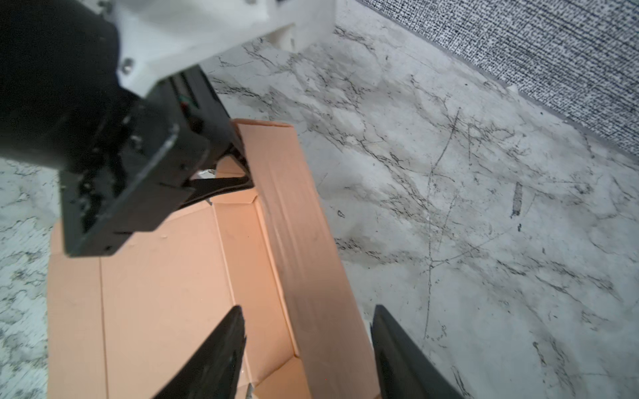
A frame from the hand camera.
[INFO] depth to pixel (467, 235): 23.5 centimeters
[INFO] camera depth of pixel (45, 204): 20.8 centimeters
[INFO] pixel (528, 91) distance from viewpoint: 33.0 centimeters
[INFO] farther object (pixel (398, 350) | pixel (564, 189)): Pixel (564, 189)
